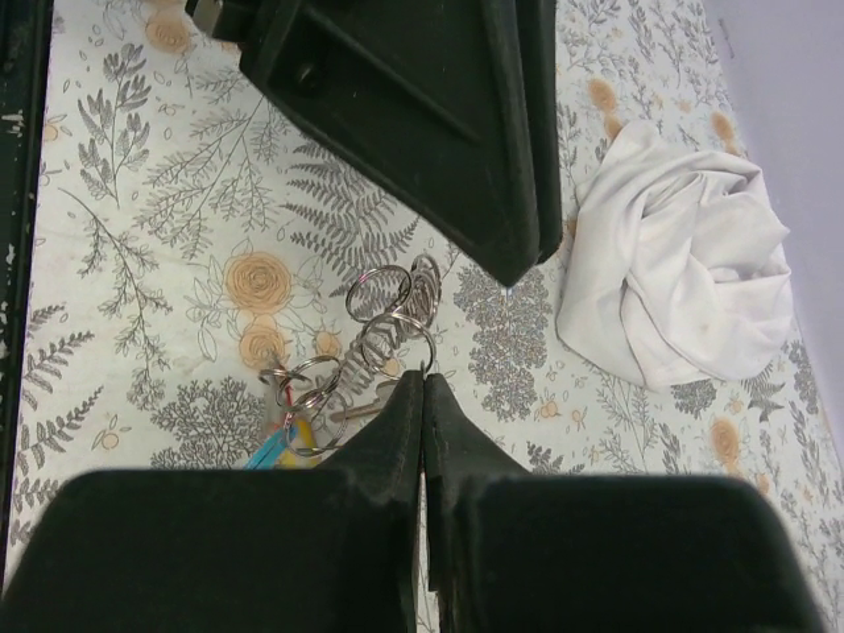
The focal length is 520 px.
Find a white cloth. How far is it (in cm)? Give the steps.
Location: (678, 290)
Endpoints: (664, 385), (699, 152)
Span in the image = sqrt((699 - 664)**2 + (385 - 152)**2) = 236 px
Physical span ~ 20.4 cm
Depth = focal length * physical span / span in the image = 520 * 20.4 / 236 = 44.9 cm
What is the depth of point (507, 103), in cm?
11.4
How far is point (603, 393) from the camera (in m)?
0.41
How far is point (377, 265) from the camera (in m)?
0.35
